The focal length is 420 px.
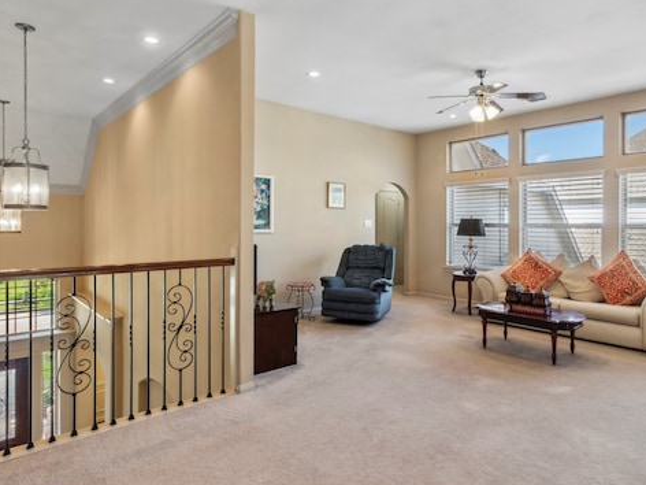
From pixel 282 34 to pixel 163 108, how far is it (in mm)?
1764

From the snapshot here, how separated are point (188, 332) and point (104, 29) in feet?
9.26

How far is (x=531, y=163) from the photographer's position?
5.99m

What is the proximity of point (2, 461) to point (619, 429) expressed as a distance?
3.66 m

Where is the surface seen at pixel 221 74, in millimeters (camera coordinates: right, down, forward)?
(-861, -1446, 3761)

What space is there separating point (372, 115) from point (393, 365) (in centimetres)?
403

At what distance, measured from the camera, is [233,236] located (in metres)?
3.56

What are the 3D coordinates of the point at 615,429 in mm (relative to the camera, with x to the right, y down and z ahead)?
(1886, 1208, 2539)

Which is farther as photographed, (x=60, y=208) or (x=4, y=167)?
(x=60, y=208)

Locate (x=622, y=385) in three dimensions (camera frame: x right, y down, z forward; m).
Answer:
(2.46, 1.18, 3.22)

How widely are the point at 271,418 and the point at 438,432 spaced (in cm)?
112

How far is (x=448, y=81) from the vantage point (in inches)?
190

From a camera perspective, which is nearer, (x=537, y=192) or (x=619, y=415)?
(x=619, y=415)

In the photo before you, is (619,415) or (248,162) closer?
(619,415)

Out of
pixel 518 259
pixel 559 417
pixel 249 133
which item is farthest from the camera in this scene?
pixel 518 259

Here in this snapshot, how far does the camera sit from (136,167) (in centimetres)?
566

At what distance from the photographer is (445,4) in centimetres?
316

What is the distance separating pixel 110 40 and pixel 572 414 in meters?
4.94

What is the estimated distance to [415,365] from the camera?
12.8ft

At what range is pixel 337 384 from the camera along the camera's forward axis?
3500 mm

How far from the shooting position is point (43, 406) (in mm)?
7554

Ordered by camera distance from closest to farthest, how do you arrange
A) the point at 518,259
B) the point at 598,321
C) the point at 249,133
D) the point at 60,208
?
the point at 249,133
the point at 598,321
the point at 518,259
the point at 60,208

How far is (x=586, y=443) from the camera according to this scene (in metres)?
2.40
